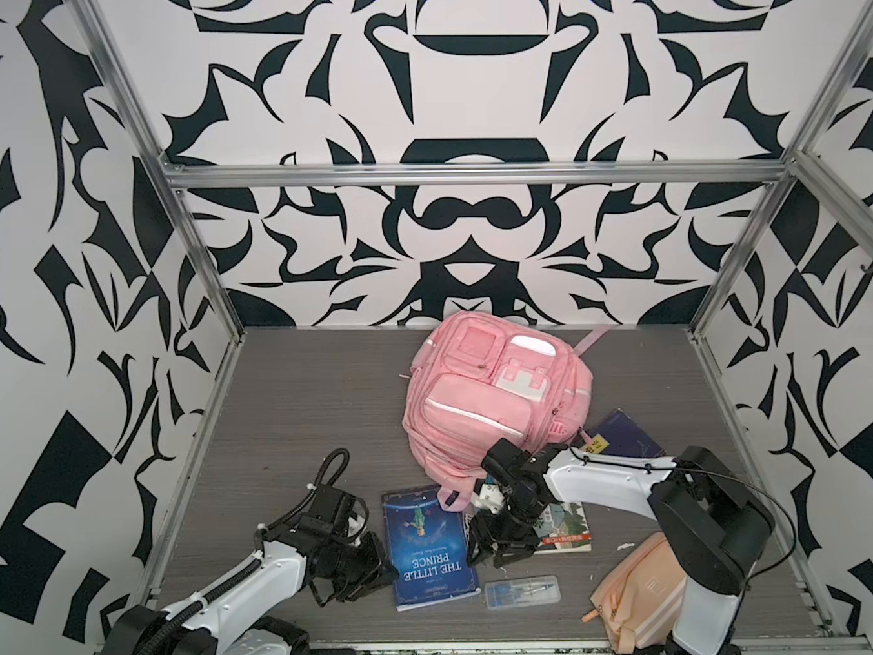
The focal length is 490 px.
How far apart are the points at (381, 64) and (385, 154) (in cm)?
15.7
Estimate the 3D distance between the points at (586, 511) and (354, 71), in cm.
88.9
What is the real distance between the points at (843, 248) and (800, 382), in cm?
25.4
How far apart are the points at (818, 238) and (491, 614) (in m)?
0.89
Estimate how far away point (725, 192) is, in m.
1.00
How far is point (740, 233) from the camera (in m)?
1.08
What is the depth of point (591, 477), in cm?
60.6
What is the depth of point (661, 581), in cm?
83.4
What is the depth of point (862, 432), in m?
0.80
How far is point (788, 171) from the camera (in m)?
0.94
